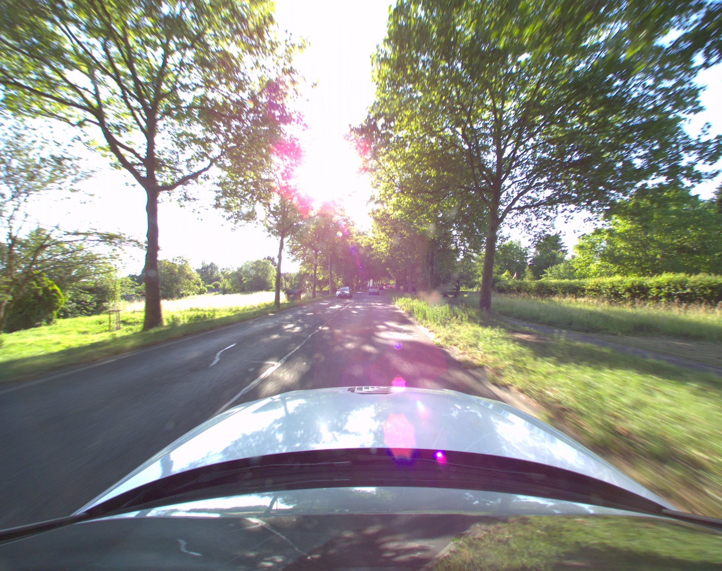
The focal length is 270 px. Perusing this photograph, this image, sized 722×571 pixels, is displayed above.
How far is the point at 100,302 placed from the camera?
32.8 metres

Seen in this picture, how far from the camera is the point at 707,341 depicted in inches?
451

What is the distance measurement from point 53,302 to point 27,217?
12.9 metres

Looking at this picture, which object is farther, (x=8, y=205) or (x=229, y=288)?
(x=229, y=288)

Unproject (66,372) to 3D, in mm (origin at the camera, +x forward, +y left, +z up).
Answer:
(4893, 5421, -1578)

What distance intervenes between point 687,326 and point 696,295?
6.42 metres

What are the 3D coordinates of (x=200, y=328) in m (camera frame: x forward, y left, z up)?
(9.35, 5.74, -1.50)

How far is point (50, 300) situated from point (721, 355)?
37.1m

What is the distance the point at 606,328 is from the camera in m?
14.4

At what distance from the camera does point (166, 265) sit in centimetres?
6464

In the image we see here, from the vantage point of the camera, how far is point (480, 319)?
1044 centimetres

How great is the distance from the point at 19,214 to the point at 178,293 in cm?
6257

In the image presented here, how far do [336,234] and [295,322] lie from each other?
22454 millimetres

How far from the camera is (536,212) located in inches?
586

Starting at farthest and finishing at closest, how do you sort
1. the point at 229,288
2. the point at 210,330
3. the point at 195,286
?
the point at 229,288
the point at 195,286
the point at 210,330

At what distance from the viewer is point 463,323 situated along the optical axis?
8869 mm

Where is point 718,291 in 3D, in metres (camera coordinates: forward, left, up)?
(15.51, -20.25, -0.44)

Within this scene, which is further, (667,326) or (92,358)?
(667,326)

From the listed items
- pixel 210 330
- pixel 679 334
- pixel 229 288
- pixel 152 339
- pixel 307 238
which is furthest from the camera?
pixel 229 288

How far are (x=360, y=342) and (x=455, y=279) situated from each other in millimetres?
49670

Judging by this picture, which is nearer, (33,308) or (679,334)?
(679,334)

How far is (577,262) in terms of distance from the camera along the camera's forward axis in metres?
27.9

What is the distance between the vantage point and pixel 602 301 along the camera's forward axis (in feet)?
59.8
